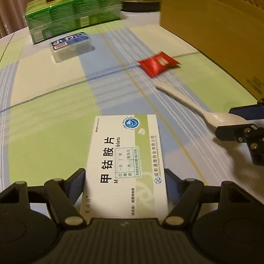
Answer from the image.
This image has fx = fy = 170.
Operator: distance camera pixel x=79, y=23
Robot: roughly 36.3 centimetres
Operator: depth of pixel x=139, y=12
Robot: roughly 45.4 centimetres
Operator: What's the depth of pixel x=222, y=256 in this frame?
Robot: roughly 3.9 centimetres
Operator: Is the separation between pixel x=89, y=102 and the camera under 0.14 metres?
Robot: no
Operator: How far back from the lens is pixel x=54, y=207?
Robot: roughly 6.9 centimetres
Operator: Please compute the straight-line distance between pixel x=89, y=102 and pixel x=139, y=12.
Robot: roughly 41.8 centimetres
